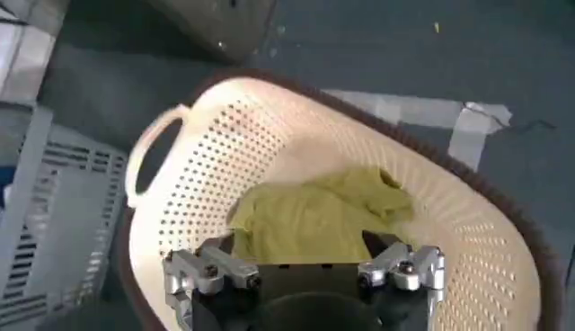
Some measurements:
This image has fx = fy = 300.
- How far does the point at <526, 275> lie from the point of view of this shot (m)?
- Approx. 0.214 metres
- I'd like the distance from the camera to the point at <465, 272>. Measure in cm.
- Approx. 34.1 centimetres
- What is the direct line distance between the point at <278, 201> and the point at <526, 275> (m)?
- Approx. 0.320 metres
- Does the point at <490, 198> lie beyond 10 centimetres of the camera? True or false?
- True
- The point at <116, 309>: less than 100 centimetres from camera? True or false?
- True
